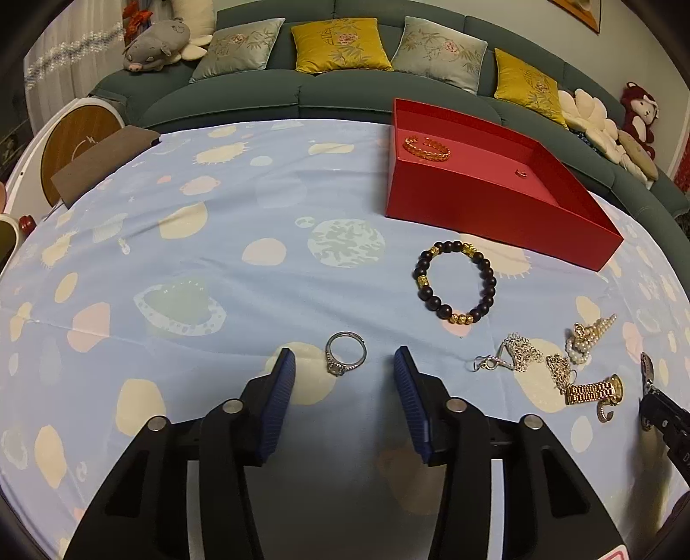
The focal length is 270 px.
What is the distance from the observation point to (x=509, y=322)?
0.145 m

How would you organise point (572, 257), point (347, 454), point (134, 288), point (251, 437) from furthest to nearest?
point (572, 257) → point (134, 288) → point (347, 454) → point (251, 437)

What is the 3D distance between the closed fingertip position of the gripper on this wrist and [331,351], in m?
0.009

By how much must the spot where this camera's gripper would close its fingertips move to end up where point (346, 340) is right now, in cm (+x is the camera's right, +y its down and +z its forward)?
(0.0, -0.9, 0.3)

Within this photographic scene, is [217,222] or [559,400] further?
[217,222]

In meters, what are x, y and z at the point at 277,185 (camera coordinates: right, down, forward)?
(-0.061, -0.093, 0.219)

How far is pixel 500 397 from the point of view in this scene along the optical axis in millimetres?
115

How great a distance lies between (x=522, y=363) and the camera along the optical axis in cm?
12.7

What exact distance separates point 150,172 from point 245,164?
144 mm

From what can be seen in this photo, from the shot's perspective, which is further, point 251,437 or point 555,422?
point 555,422

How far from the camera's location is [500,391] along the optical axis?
0.118 meters

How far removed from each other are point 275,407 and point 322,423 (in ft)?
0.103

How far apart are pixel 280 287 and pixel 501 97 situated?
136.5 centimetres

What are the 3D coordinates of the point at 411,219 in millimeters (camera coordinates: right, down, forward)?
(48, -53, 192)

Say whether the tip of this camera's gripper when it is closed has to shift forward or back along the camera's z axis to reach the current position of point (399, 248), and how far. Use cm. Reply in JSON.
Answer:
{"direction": "forward", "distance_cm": 4.6}

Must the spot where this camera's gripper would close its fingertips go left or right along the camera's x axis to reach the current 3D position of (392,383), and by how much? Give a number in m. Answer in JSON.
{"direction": "right", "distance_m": 0.022}

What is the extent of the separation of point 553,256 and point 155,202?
379mm

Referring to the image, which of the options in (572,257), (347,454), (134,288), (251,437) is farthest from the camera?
(572,257)

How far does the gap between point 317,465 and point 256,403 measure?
0.143 ft

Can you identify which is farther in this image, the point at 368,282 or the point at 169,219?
the point at 169,219

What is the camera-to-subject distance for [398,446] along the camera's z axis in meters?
0.102

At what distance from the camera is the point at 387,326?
0.140 meters

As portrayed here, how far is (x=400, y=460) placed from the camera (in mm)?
98

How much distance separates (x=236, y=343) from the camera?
12.7cm

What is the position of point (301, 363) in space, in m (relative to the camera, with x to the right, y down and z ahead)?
(-0.022, 0.036, 0.124)

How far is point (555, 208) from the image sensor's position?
0.151 m

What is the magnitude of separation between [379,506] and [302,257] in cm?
14.5
